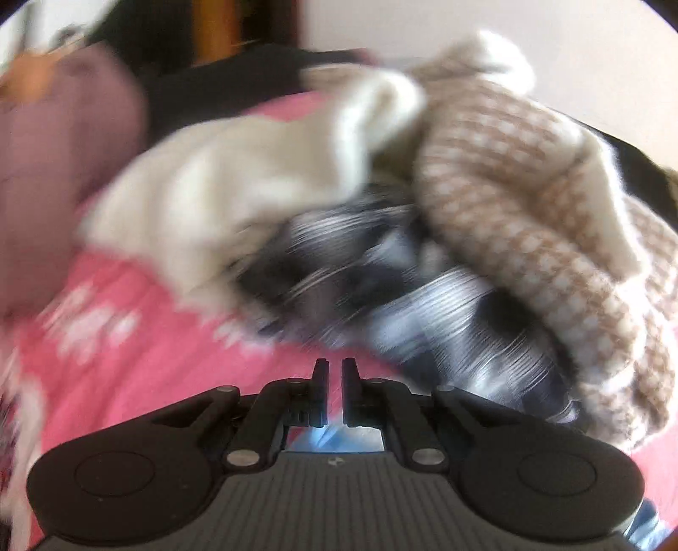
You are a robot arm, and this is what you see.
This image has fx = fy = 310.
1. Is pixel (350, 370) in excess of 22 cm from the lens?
no
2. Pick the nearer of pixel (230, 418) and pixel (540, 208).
pixel (230, 418)
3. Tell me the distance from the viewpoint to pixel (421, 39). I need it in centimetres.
100.1 cm
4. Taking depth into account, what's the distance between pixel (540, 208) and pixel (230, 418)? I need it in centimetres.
17.1 cm
